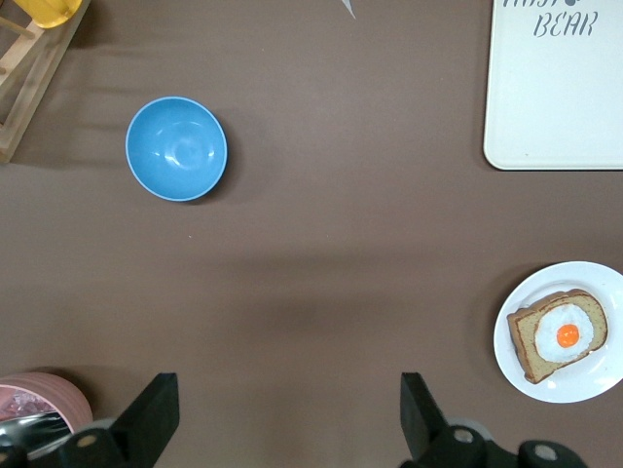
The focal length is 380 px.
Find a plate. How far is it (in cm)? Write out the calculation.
Location: (591, 375)
Edge pixels: (558, 264), (558, 402)
Size in pixels = 402 - 264 = 138 px
True size ≈ 21.5 cm
Distance = focal length × true size / size in pixels = 380 × 21.5 / 138 = 59.2 cm
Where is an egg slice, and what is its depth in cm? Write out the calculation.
Location: (563, 336)
Edge pixels: (564, 304), (564, 362)
Size in pixels = 362 - 304 = 58 px
True size ≈ 8.8 cm
Distance = focal length × true size / size in pixels = 380 × 8.8 / 58 = 57.7 cm
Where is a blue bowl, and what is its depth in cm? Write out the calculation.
Location: (176, 143)
Edge pixels: (176, 97), (176, 201)
Size in pixels = 201 - 97 = 104 px
True size ≈ 13.7 cm
Distance = focal length × true size / size in pixels = 380 × 13.7 / 104 = 50.1 cm
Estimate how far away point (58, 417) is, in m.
0.58
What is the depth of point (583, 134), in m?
0.54
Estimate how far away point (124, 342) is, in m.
0.60
